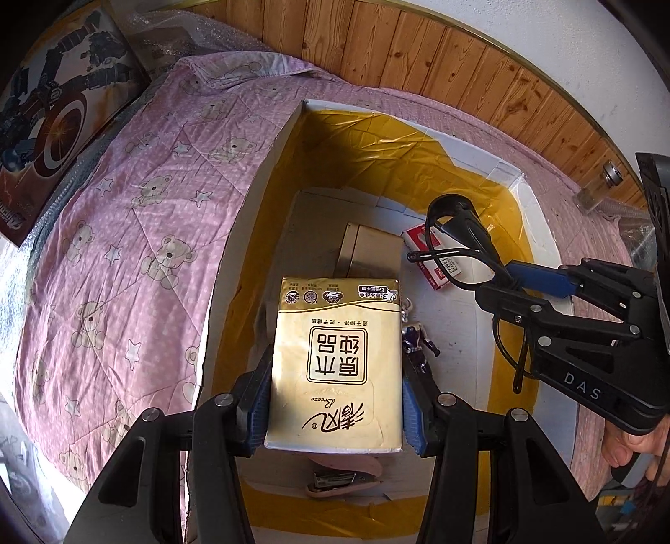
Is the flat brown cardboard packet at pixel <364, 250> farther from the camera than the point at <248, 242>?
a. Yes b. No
a
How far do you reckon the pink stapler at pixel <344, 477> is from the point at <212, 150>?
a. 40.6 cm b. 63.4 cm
a
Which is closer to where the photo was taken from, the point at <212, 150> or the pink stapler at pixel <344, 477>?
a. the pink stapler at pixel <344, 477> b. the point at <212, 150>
a
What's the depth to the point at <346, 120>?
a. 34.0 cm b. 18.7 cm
b
